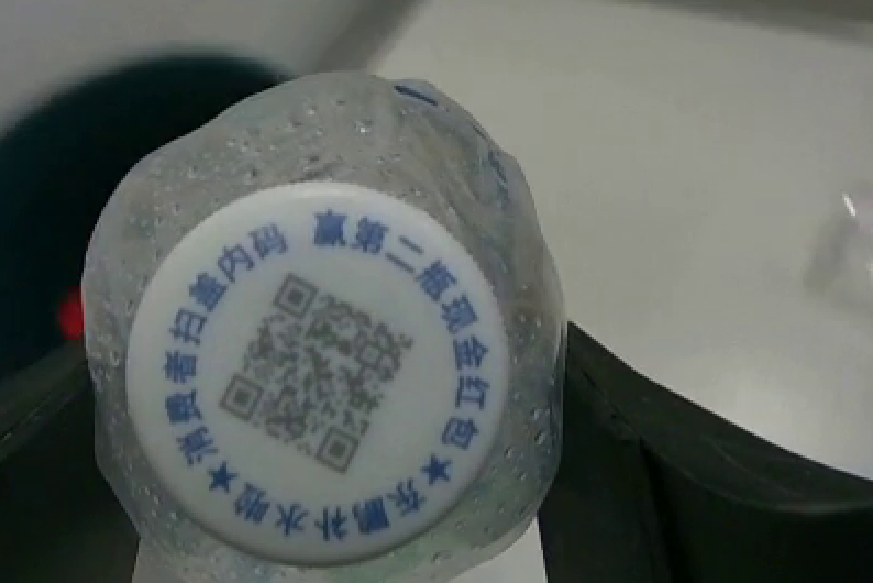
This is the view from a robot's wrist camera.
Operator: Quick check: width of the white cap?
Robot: 4.3 cm
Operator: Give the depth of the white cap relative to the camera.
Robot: 9.6 cm
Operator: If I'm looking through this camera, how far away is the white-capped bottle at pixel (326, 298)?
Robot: 9.6 cm
